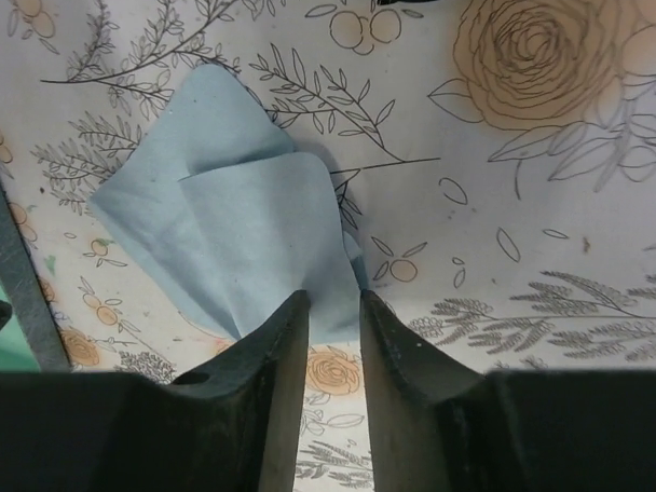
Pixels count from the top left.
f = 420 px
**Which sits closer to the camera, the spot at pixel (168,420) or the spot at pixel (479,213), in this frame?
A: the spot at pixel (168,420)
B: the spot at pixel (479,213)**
A

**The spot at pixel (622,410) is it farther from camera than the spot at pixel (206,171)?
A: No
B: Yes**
A

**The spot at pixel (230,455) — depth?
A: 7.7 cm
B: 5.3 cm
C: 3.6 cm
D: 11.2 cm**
B

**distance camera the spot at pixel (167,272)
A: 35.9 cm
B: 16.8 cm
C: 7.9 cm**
B

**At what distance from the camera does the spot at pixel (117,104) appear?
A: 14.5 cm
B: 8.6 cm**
A

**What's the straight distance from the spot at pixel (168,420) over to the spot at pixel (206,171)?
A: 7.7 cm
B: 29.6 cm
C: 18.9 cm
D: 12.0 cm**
D

